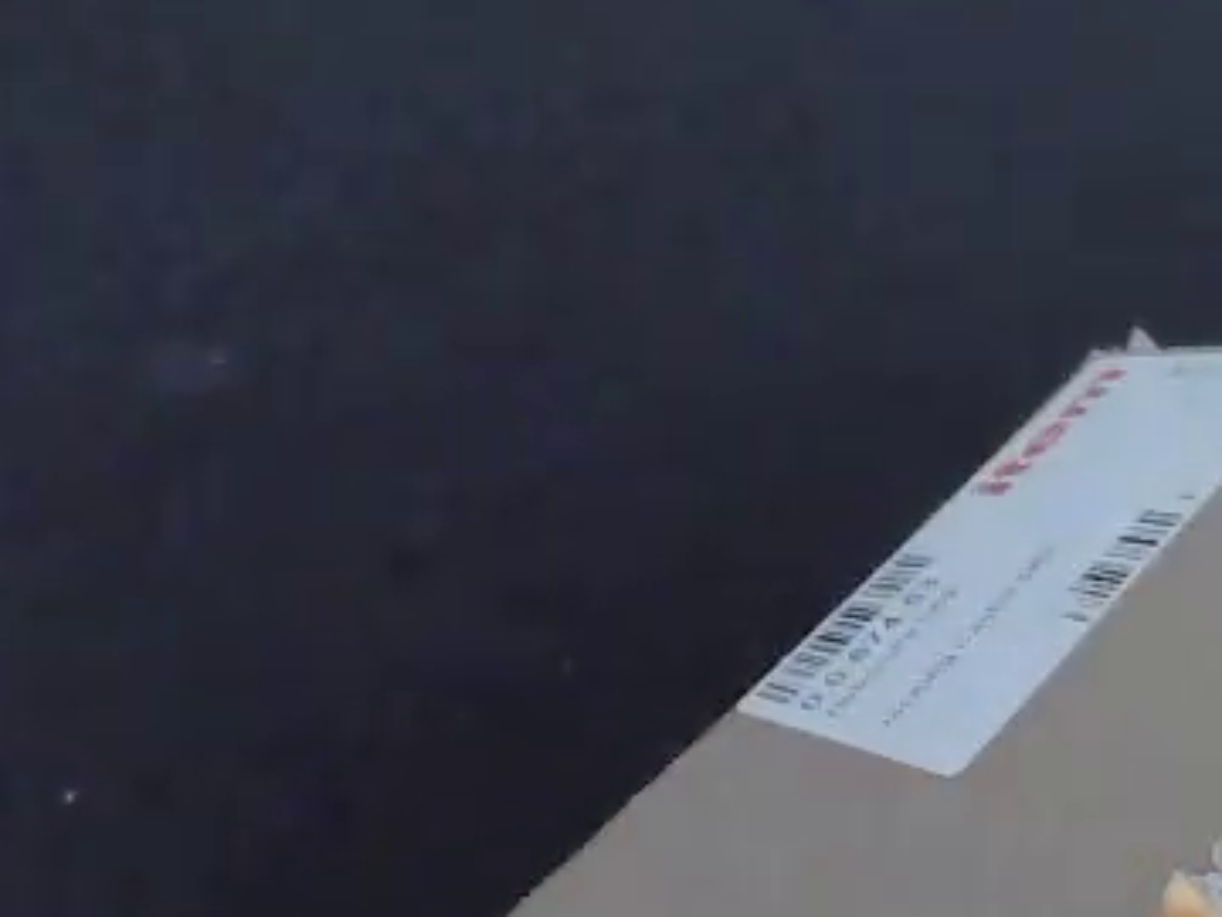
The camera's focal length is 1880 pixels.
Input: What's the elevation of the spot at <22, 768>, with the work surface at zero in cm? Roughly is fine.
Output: 0 cm
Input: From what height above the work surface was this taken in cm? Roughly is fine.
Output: 29 cm
